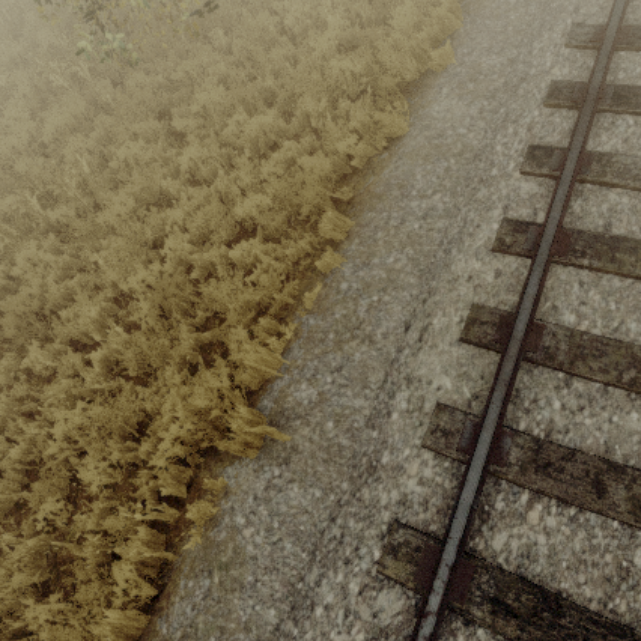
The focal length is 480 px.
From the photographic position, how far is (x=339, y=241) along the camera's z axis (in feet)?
19.3

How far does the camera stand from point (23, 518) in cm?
558

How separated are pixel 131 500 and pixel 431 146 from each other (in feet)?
17.5

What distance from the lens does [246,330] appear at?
5419mm

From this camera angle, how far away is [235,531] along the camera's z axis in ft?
14.2

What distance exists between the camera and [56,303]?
685 centimetres

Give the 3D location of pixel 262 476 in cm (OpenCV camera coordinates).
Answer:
(-53, 145, 450)

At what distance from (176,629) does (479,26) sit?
7.95 m

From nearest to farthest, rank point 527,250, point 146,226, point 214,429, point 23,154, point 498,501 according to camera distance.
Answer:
1. point 498,501
2. point 527,250
3. point 214,429
4. point 146,226
5. point 23,154

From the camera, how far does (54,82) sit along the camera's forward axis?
885 cm

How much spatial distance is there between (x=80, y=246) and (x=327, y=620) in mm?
6064

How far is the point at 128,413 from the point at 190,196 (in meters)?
3.20

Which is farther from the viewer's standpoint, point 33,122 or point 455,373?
point 33,122

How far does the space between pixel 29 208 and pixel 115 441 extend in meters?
4.15

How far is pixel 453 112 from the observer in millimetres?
5990

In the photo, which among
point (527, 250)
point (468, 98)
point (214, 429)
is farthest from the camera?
point (468, 98)

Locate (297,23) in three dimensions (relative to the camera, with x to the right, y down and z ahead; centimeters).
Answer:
(-39, -520, 847)

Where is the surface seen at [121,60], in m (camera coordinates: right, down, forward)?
(-3.95, -5.17, 9.78)

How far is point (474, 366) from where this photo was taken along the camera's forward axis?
4.27 m

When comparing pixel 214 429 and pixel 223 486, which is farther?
pixel 214 429

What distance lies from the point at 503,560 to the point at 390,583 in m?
0.87

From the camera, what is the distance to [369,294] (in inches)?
201

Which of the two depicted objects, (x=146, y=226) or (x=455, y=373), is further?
(x=146, y=226)
